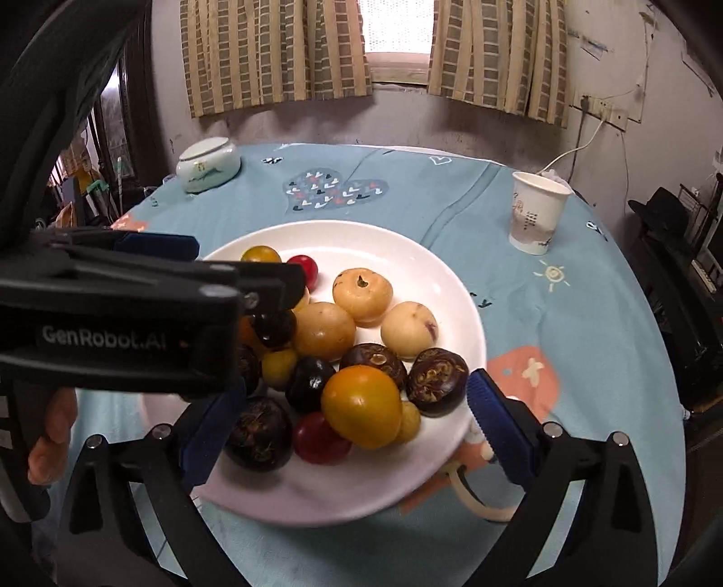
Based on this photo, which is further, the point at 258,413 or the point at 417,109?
the point at 417,109

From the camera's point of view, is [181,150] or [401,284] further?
[181,150]

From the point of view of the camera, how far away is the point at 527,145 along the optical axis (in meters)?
0.746

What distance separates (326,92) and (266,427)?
0.979 meters

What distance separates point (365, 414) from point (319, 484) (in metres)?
0.058

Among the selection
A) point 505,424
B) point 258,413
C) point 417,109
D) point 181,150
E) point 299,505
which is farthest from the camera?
point 181,150

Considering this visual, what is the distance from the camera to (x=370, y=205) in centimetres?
35.9

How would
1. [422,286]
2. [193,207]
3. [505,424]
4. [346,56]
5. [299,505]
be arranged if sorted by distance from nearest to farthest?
1. [505,424]
2. [299,505]
3. [422,286]
4. [193,207]
5. [346,56]

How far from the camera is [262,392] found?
168 mm

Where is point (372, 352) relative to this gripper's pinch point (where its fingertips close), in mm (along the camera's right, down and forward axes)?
(8, -1, 41)

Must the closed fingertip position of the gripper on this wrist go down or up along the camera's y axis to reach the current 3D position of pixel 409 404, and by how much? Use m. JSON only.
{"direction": "down", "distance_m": 0.024}

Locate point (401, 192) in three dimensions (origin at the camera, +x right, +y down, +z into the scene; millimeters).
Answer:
(64, -149, 378)

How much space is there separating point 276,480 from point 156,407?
0.095 m

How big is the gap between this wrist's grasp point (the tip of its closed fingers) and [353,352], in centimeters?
4.2

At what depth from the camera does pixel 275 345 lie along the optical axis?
0.546ft

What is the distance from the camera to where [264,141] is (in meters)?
1.045

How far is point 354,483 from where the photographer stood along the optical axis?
0.408 ft

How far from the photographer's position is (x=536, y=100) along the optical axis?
1.756 ft

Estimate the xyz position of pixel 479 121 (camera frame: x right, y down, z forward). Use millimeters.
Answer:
(425, -606, 760)

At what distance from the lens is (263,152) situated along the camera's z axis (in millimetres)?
538

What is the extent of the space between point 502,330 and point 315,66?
97.7cm

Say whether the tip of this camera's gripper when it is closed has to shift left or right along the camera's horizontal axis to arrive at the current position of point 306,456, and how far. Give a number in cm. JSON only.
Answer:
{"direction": "left", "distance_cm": 2.9}

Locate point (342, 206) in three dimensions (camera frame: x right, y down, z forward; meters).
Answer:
(-0.020, -0.121, 0.362)

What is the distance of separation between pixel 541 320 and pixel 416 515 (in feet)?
0.598

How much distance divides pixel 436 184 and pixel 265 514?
0.441 m

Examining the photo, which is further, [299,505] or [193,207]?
[193,207]

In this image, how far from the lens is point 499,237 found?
29.6cm
